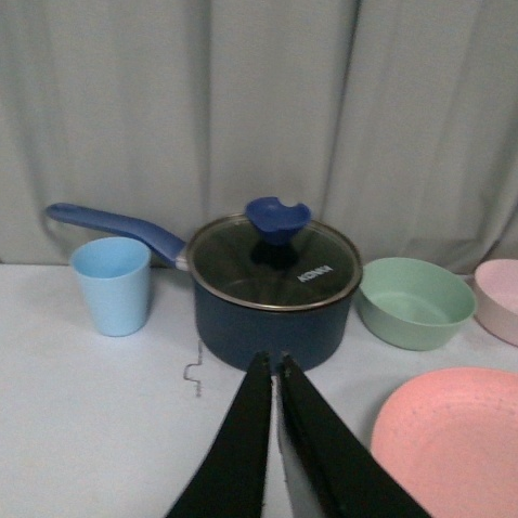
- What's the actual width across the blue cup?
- 6.6 cm
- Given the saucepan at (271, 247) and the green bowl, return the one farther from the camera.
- the green bowl
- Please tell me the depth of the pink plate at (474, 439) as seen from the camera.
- 35.4 cm
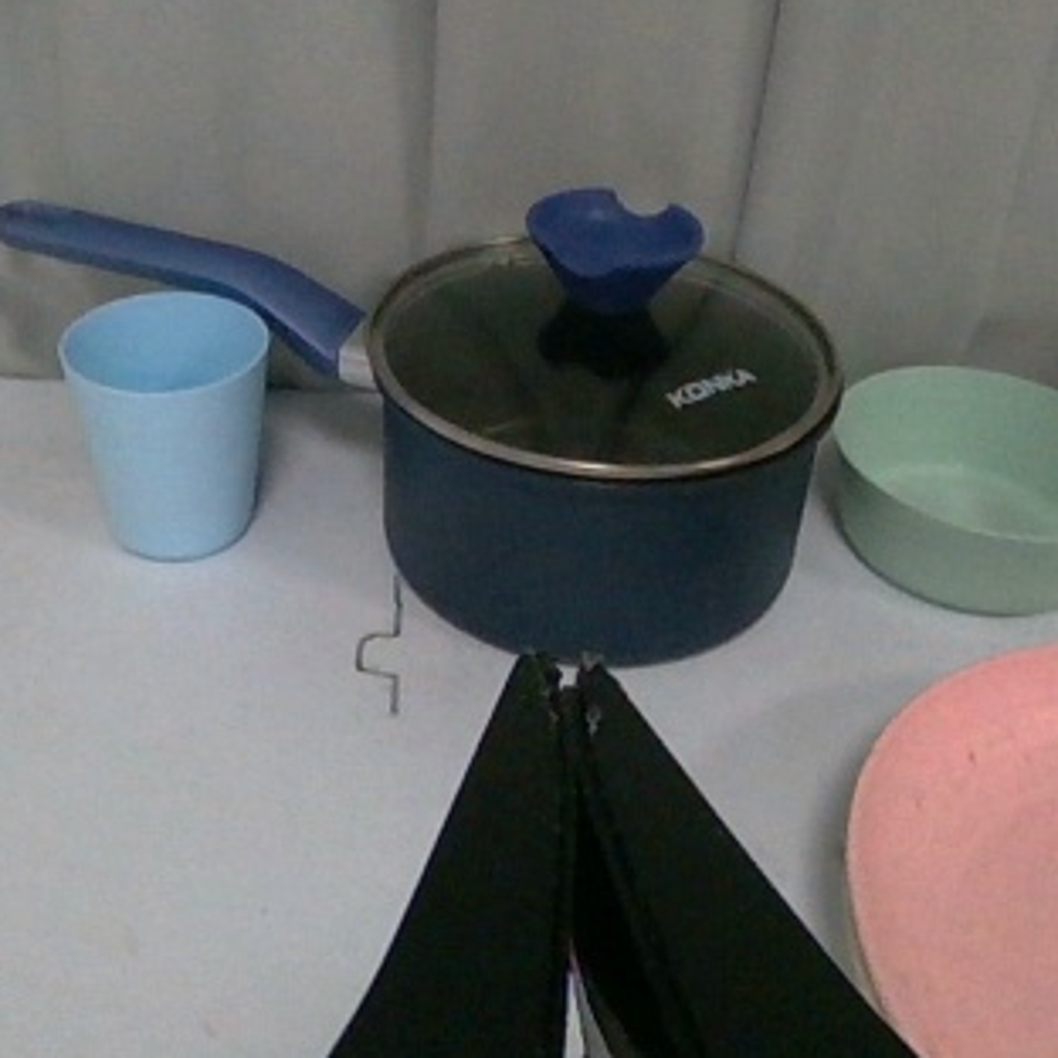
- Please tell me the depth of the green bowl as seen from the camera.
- 57.4 cm
